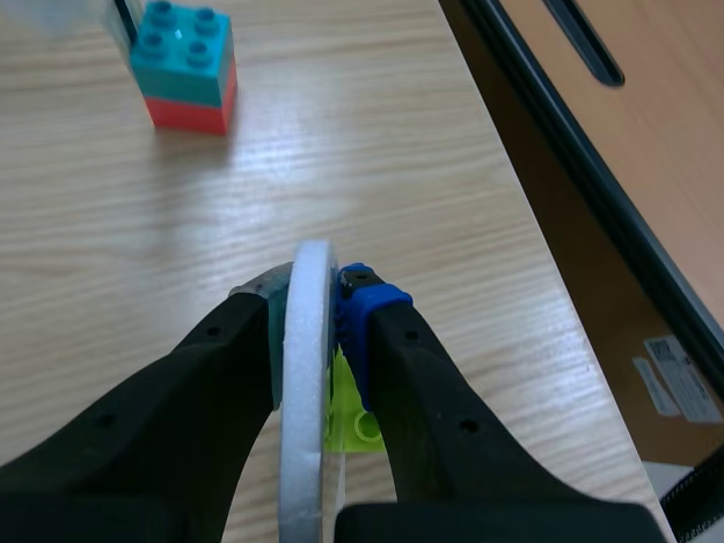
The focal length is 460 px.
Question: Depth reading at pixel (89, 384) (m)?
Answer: roughly 0.166 m

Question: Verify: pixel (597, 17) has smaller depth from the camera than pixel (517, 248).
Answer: no

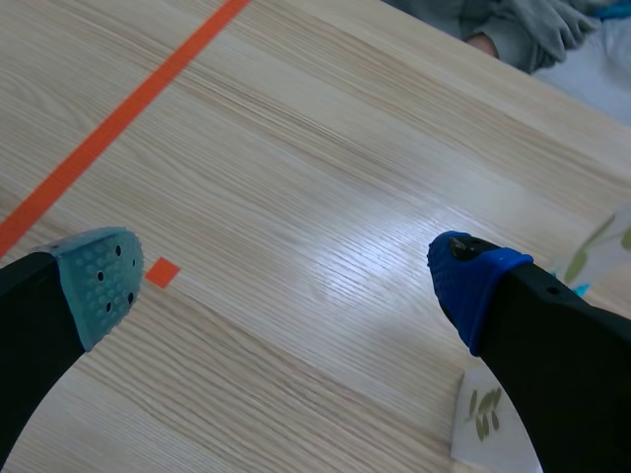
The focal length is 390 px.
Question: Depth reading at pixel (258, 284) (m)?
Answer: roughly 0.307 m

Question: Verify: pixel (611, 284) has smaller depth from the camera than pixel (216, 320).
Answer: no

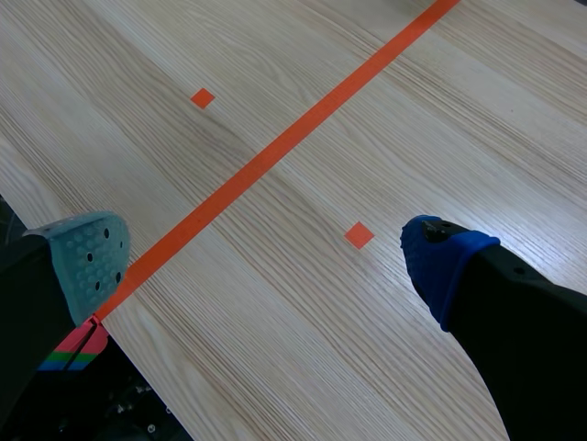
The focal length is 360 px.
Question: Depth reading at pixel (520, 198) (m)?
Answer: roughly 0.330 m

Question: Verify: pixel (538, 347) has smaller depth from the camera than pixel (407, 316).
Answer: yes

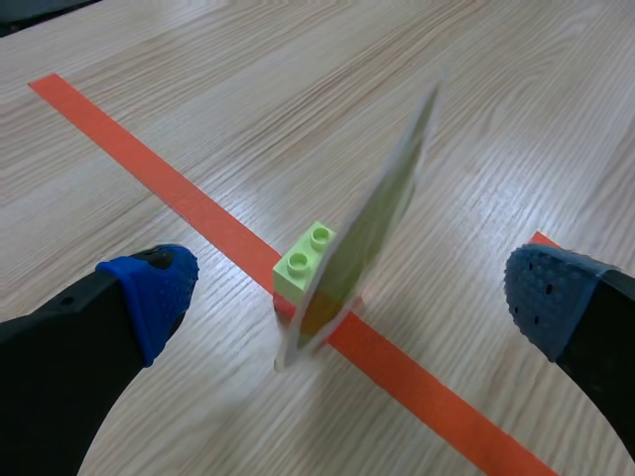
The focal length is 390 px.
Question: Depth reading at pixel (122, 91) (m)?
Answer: roughly 0.269 m

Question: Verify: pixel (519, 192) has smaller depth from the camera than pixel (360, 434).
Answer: no

